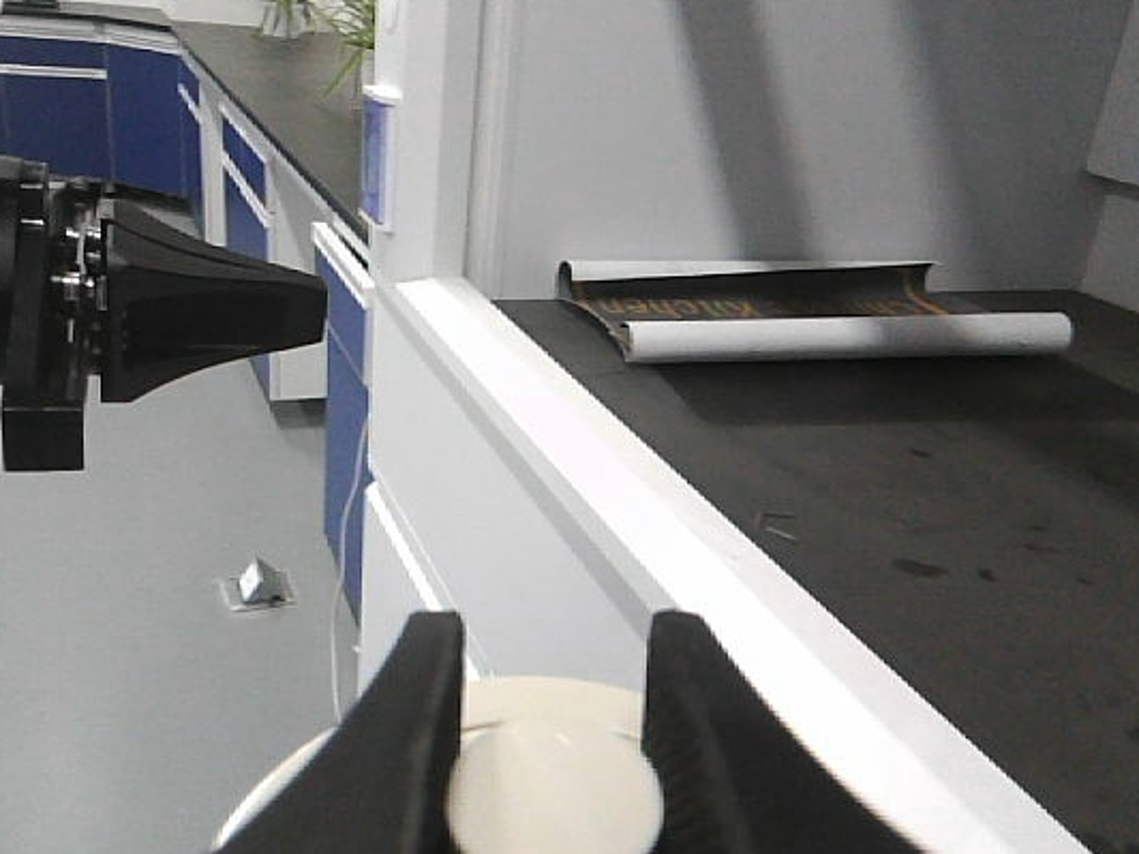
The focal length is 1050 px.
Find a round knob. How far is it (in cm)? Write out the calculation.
Pixel: (551, 829)
Endpoints: (457, 847), (651, 847)
Apparent span = 651 − 457 = 194 px
Real span ≈ 1.9 cm
Distance from the camera = focal length × real span ÷ apparent span = 1050 × 1.9 ÷ 194 = 10.3 cm
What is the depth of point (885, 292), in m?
1.089
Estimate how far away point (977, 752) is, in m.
0.397
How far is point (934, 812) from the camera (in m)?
0.369
